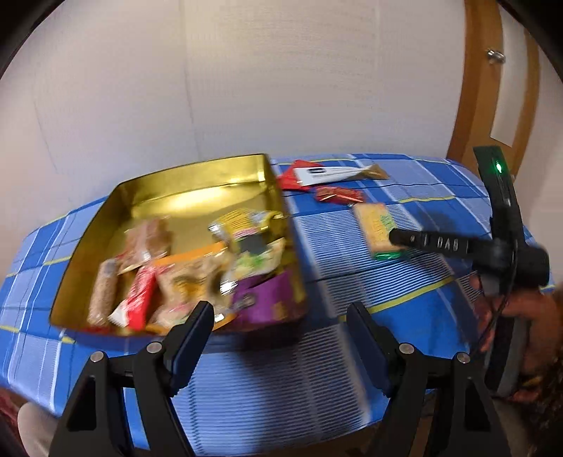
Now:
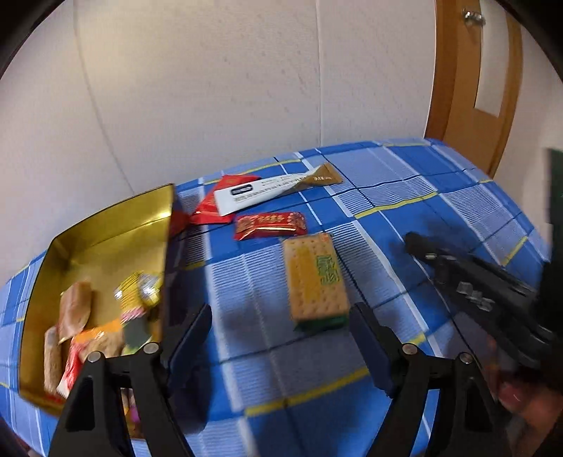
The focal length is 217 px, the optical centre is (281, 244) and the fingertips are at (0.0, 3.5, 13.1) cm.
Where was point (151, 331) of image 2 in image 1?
[268, 246]
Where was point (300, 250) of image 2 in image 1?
[368, 210]
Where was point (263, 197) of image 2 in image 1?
[333, 178]
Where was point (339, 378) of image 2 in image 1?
[407, 293]
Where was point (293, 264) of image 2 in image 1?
[365, 218]
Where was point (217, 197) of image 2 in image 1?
[298, 172]
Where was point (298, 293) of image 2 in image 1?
[372, 235]
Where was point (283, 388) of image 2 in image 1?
[368, 300]
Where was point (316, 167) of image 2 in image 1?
[369, 166]
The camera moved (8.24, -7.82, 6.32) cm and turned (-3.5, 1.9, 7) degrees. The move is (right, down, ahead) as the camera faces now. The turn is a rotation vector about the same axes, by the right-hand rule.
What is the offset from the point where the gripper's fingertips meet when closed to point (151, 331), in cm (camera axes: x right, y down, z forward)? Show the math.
Same point in image 1: (268, 246)
Lens distortion: too large to triangulate
Depth by eye ≈ 14.2 cm
Right of the camera ≈ -10.5 cm
Down from the camera ≈ 7.0 cm
Offset = (right, down, depth) - fingertips = (-10.5, 7.0, 14.2) - (0.0, 3.5, 13.1) = (-10.5, 3.5, 1.1) cm
Would closing now pinch that exact spot? no
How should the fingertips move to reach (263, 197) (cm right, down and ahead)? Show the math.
Same point in image 1: (333, 178)
Lens distortion: too large to triangulate
Depth by eye ≈ 26.7 cm
Right of the camera ≈ -2.3 cm
Down from the camera ≈ -6.0 cm
Offset = (right, down, depth) - fingertips = (-2.3, -6.0, 26.7) - (0.0, 3.5, 13.1) = (-2.3, -9.5, 13.6) cm
Would closing now pinch that exact spot? no
